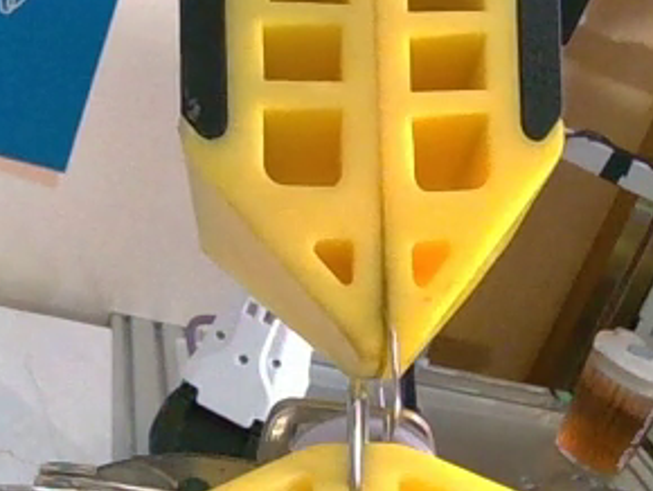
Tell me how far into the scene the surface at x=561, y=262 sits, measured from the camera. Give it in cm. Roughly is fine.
117 centimeters
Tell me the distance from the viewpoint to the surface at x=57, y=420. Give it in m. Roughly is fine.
0.68 meters
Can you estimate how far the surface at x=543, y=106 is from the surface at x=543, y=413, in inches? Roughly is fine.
36 inches
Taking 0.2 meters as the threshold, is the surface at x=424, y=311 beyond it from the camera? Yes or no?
No
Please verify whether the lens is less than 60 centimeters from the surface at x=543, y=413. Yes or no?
No
